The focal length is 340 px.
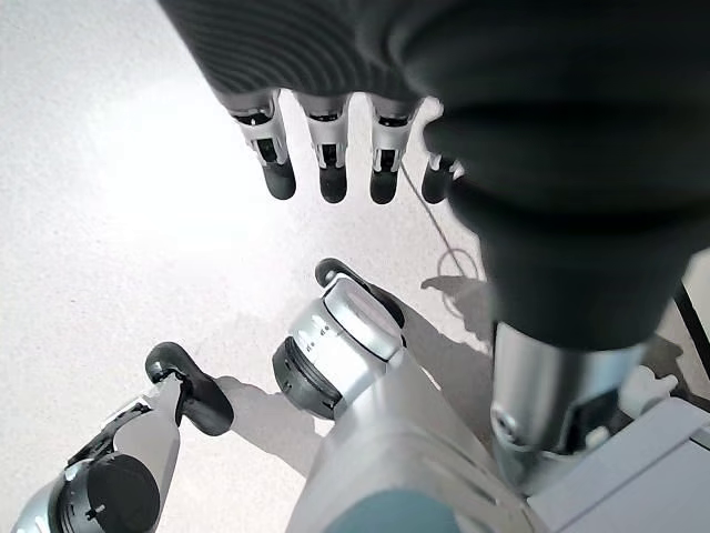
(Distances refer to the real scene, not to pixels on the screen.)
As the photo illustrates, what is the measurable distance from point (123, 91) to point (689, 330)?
1154mm

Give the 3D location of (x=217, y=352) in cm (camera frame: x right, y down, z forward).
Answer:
(-24.8, 11.1, 65.1)

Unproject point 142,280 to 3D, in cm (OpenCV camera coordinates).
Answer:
(-38.2, -2.6, 64.1)

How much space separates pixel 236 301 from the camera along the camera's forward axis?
644 mm

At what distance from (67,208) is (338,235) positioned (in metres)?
0.496

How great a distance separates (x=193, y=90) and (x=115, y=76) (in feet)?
0.458

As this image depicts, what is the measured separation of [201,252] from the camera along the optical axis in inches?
25.05

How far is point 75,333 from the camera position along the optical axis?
64.7cm

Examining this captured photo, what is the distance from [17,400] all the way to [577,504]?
996mm

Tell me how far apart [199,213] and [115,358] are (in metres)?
0.314

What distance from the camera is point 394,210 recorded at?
0.627 meters

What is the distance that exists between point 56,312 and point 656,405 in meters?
1.092

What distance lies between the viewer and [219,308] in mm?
644

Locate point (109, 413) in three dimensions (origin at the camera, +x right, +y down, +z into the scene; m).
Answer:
(-0.454, 0.227, 0.658)

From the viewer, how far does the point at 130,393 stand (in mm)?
656

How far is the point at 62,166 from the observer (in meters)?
0.627

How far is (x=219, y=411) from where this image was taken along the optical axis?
25.61 inches

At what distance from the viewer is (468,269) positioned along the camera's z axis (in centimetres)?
64.1
